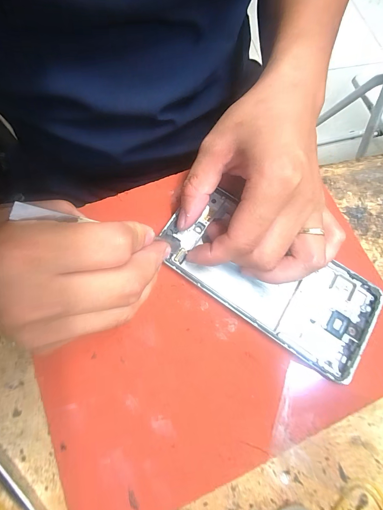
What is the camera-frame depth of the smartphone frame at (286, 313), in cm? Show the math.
Opposite edges: (173, 214), (367, 342)
True size across the line of sight ≈ 17.3 cm
Size in the image = √((367 - 173)² + (342 - 214)²) = 232 px
Focal length ≈ 270 px
Depth = focal length · true size / size in the image = 270 · 17.3 / 232 = 20.1 cm
